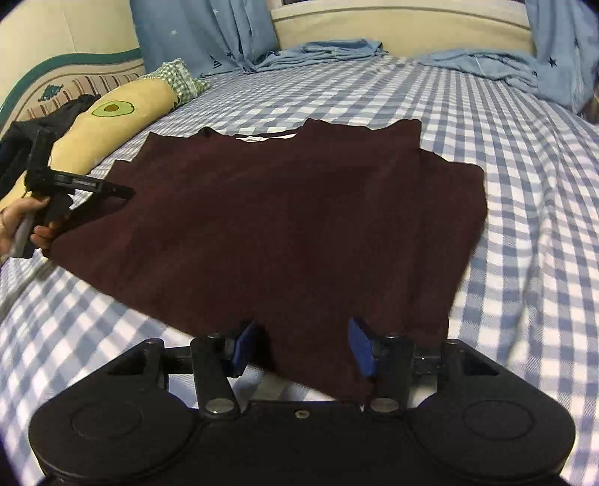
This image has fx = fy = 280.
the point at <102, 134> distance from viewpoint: 59.7 cm
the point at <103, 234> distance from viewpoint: 28.5 cm
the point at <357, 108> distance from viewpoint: 44.0 cm
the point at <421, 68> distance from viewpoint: 66.3 cm
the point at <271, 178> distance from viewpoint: 27.6 cm
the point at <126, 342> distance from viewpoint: 19.1 cm
